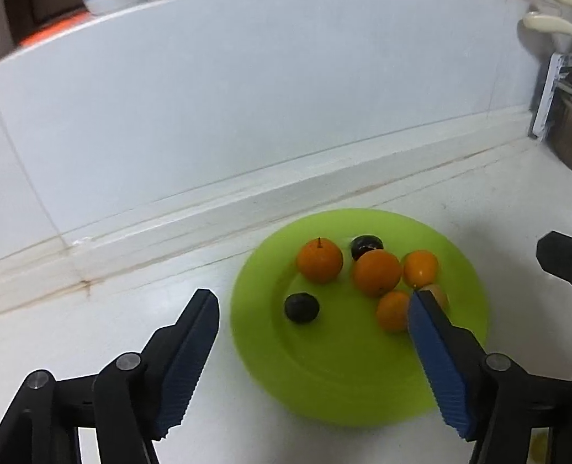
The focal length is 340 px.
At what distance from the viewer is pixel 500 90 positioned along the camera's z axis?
396 mm

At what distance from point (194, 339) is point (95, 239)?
27.6 centimetres

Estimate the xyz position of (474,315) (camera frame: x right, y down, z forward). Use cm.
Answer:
(15.4, 7.2, 24.4)

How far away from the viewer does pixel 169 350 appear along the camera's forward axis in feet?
0.276

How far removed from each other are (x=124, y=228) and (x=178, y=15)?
8.25 inches

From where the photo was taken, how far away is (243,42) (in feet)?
0.822

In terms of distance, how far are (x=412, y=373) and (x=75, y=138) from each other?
33.3cm

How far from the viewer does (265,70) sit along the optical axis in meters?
0.274

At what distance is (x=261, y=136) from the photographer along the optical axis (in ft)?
1.043

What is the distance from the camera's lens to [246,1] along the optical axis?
0.227 meters

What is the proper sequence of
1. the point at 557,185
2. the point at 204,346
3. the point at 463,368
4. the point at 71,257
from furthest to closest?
the point at 557,185 > the point at 71,257 > the point at 204,346 > the point at 463,368

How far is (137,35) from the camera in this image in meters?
0.213

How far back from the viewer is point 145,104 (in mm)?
253

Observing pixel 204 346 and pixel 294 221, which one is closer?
pixel 204 346

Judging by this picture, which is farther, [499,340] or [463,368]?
[499,340]

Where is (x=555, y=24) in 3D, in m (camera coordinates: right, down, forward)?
(0.360, -0.276, 0.282)

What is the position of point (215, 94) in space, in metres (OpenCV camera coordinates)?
(-0.063, -0.118, 0.272)

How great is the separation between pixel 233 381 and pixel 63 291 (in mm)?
225

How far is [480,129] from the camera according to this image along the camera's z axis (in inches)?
16.26

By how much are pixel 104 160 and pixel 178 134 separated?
73mm

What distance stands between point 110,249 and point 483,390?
337 mm

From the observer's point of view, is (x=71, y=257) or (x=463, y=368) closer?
(x=463, y=368)

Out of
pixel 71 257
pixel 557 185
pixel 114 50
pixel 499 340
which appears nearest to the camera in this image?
pixel 114 50
